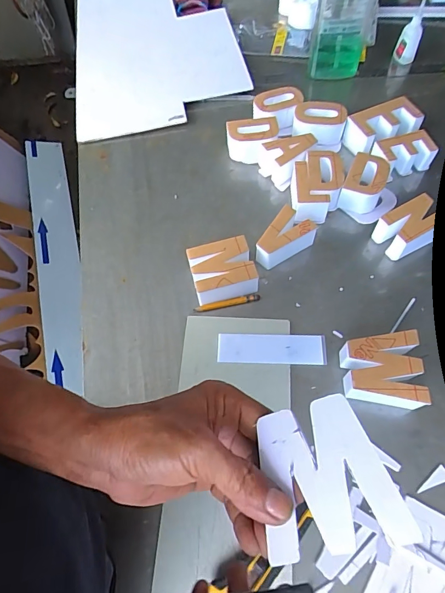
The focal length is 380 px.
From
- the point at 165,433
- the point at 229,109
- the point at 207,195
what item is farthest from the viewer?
the point at 229,109

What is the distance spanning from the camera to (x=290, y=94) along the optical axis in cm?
66.7

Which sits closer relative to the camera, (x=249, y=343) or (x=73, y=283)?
(x=249, y=343)

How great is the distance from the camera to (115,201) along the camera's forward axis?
0.630 m

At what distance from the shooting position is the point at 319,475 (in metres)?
0.226

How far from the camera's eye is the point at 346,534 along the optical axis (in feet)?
0.695

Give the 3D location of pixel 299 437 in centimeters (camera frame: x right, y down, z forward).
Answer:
(4.8, 8.7, 23.8)

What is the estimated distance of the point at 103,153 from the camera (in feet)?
2.204

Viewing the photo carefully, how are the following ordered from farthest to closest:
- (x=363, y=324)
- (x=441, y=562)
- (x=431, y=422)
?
1. (x=363, y=324)
2. (x=431, y=422)
3. (x=441, y=562)

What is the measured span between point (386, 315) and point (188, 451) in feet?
1.252

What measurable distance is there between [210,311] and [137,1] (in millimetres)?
781

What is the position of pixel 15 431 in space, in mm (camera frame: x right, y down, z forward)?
(-135, 88, 250)

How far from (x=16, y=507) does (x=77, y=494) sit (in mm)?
55

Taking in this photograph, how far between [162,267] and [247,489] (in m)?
0.397

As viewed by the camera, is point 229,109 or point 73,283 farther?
point 73,283

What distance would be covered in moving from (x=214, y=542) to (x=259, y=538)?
0.685 ft

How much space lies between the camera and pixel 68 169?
1.746 m

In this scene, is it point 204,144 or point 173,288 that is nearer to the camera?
point 173,288

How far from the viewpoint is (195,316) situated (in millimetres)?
523

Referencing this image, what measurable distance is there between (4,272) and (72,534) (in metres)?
1.287

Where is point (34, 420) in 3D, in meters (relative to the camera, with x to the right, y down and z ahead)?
(-0.120, 0.080, 0.247)

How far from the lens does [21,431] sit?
0.249 m

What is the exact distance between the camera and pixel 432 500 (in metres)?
0.411
